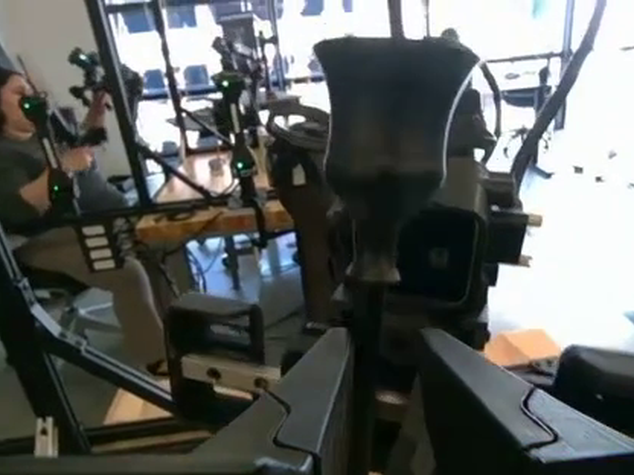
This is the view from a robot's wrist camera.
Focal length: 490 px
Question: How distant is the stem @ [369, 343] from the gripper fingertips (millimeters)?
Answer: ~6 mm

